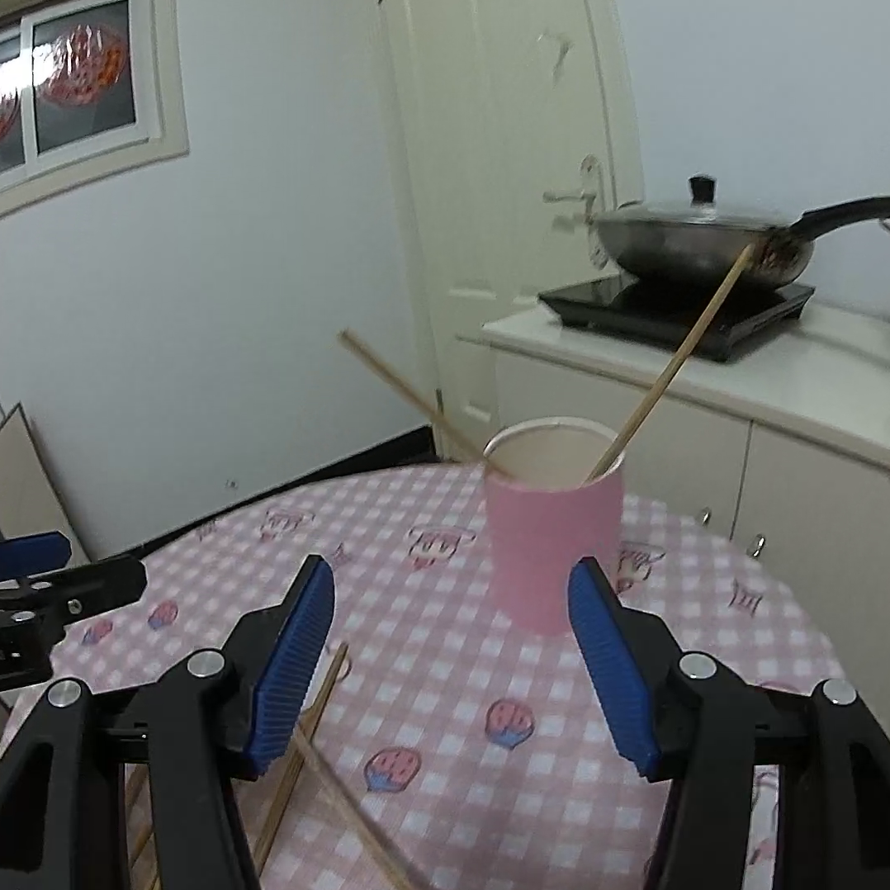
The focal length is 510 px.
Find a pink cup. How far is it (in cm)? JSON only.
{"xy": [550, 517], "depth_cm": 24.8}
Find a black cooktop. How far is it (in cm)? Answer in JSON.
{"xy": [627, 308], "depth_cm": 55.0}
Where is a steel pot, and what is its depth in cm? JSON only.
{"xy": [688, 244], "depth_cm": 49.5}
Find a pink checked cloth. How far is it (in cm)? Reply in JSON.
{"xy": [462, 729], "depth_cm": 23.6}
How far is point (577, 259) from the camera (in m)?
1.085
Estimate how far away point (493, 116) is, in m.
1.098
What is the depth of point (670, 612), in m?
0.284
